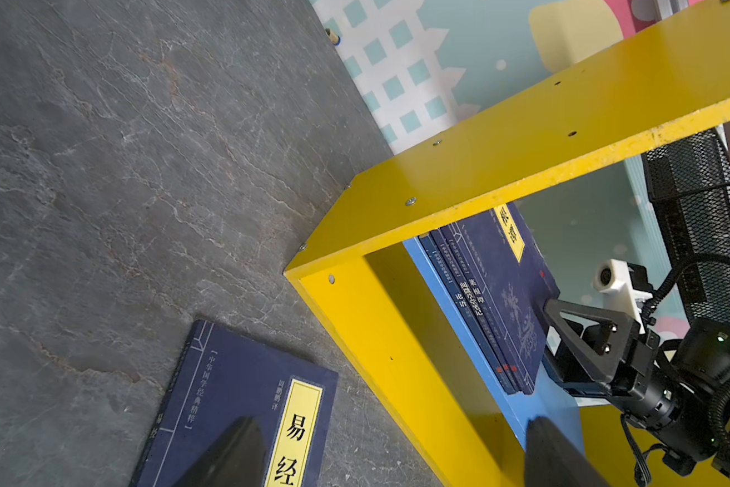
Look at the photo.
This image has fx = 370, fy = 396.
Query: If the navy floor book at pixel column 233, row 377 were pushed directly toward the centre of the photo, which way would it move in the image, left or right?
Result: right
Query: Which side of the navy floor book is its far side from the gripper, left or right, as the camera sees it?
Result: left
